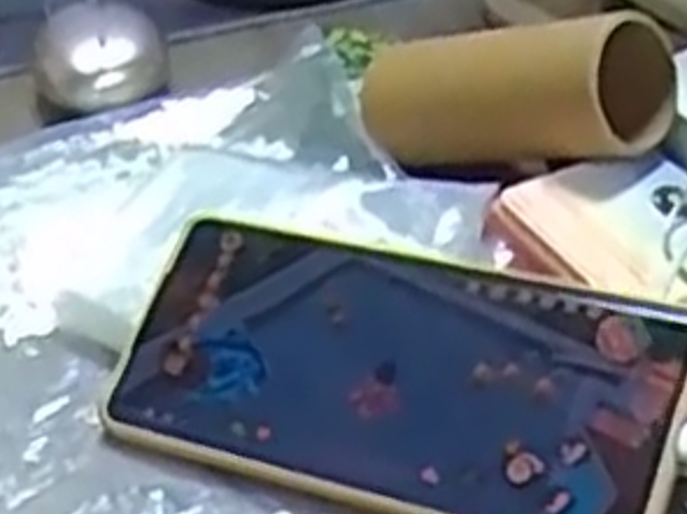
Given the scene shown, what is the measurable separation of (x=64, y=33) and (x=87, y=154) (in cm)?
6.5

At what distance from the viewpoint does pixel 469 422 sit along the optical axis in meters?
0.417

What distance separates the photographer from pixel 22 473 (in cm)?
44.6

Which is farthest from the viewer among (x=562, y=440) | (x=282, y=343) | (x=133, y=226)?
(x=133, y=226)

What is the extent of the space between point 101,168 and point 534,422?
0.714 ft

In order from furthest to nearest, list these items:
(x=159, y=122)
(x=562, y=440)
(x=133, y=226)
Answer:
(x=159, y=122)
(x=133, y=226)
(x=562, y=440)

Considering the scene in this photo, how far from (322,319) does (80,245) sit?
10.6 centimetres

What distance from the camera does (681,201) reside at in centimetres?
47.2

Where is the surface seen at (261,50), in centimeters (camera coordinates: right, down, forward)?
(-3.2, -8.2, 61.5)

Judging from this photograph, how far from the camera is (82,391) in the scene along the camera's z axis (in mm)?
472

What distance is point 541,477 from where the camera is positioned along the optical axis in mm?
405

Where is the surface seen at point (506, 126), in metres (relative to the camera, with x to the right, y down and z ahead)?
(0.051, -0.041, 0.495)

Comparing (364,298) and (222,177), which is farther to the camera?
(222,177)

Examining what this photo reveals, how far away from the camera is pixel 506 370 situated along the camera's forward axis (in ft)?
1.383

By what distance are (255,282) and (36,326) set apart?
8.4 centimetres

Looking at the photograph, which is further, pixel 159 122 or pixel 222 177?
pixel 159 122

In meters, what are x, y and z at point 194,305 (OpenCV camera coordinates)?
(-0.045, 0.015, 0.465)

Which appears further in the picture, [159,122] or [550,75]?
[159,122]

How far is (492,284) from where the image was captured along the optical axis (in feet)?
1.437

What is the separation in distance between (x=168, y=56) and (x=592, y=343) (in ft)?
0.859

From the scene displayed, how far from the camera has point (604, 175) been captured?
48.9 centimetres

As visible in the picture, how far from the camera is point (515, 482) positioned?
40.6 centimetres

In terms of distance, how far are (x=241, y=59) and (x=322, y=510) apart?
0.245 m
